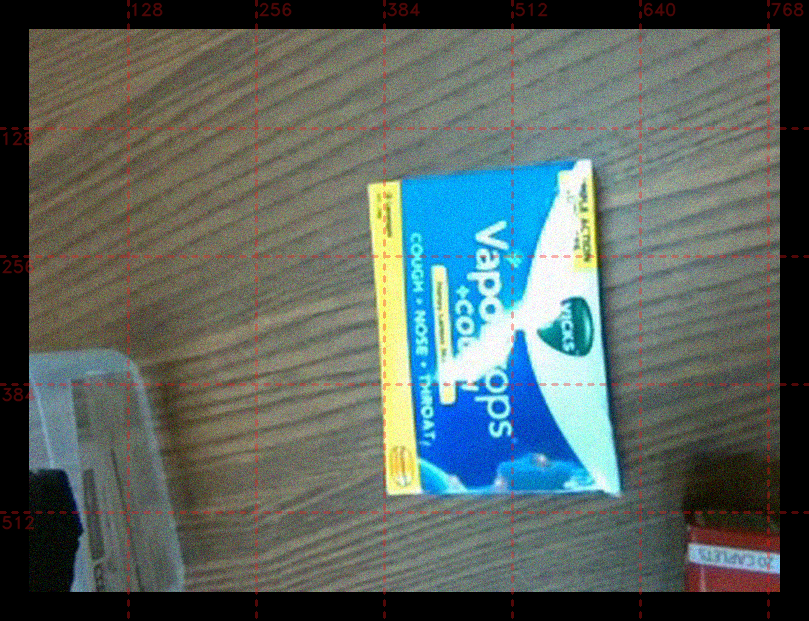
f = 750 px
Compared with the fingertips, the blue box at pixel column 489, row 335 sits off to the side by 2.2 cm to the right.
